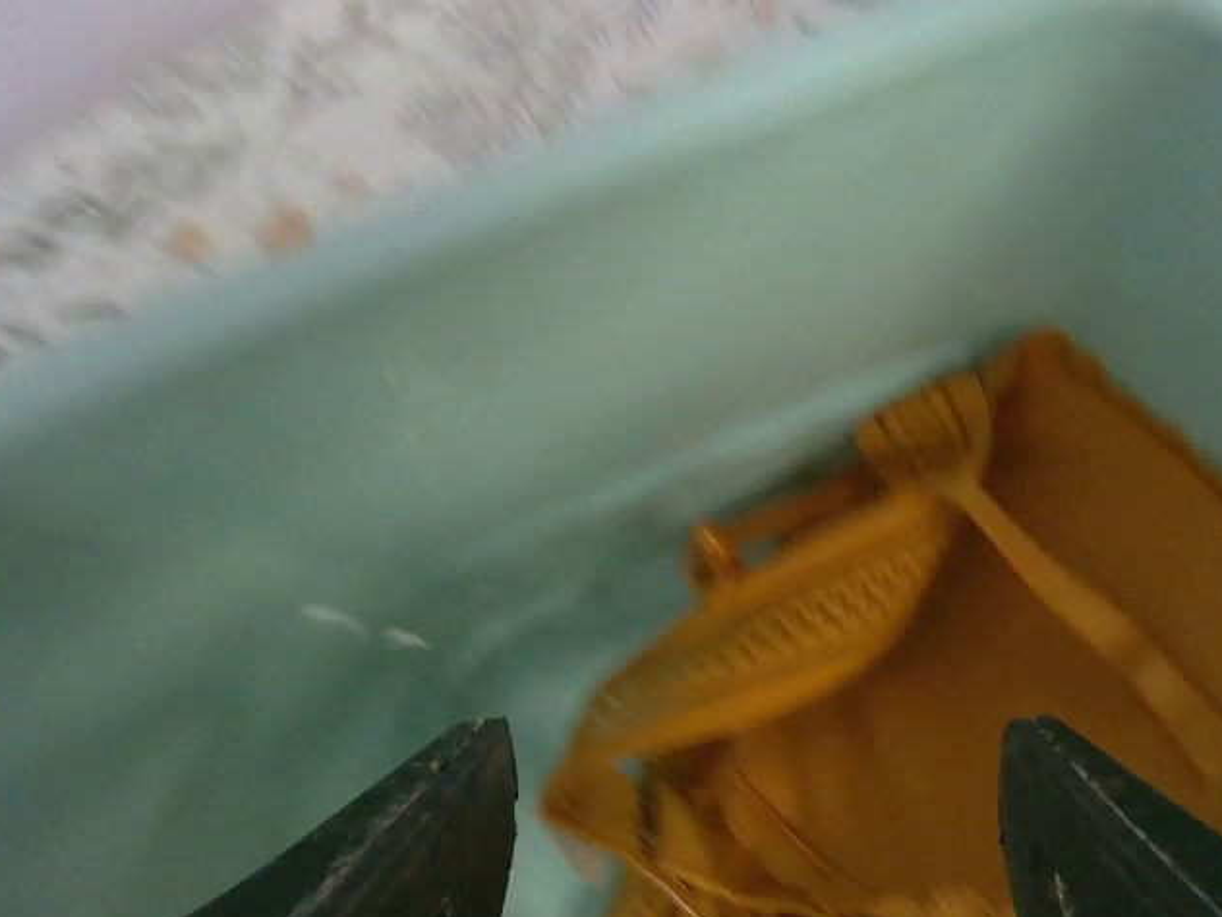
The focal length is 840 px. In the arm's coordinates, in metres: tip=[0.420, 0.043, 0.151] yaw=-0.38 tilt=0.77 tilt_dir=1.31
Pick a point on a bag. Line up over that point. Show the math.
Bag: at (1033, 569)
Where the gripper would land: (807, 755)
Error right in the image ≈ 0.047 m
Error up in the image ≈ 0.034 m
Image right, in the arm's axes = (cos(yaw), sin(yaw)) = (cos(-0.38), sin(-0.38)) = (0.929, -0.371)
Image up, in the arm's axes = (-sin(yaw), cos(yaw)) = (0.371, 0.929)
Move = error right × image right + error up × image up = 0.047 × (0.929, -0.371) + 0.034 × (0.371, 0.929) = (0.056, 0.014) m
New position = tip + move = (0.420, 0.043) + (0.056, 0.014) = (0.476, 0.057) m
Distance to move = √(0.056² + 0.014²) = 0.058 m
Lined up to begin with (within 0.02 m)? 0.058 ≥ 0.02, so no
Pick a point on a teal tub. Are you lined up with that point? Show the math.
Teal tub: at (412, 440)
Where the gripper would land: (807, 755)
Error right in the image ≈ -0.066 m
Error up in the image ≈ 0.055 m
Image right, in the arm's axes = (cos(yaw), sin(yaw)) = (cos(-0.38), sin(-0.38)) = (0.929, -0.371)
Image up, in the arm's axes = (-sin(yaw), cos(yaw)) = (0.371, 0.929)
Move = error right × image right + error up × image up = -0.066 × (0.929, -0.371) + 0.055 × (0.371, 0.929) = (-0.041, 0.076) m
New position = tip + move = (0.420, 0.043) + (-0.041, 0.076) = (0.379, 0.119) m
Distance to move = √((-0.041)² + 0.076²) = 0.086 m
Lined up (within 0.02 m)? 0.086 ≥ 0.02, so no
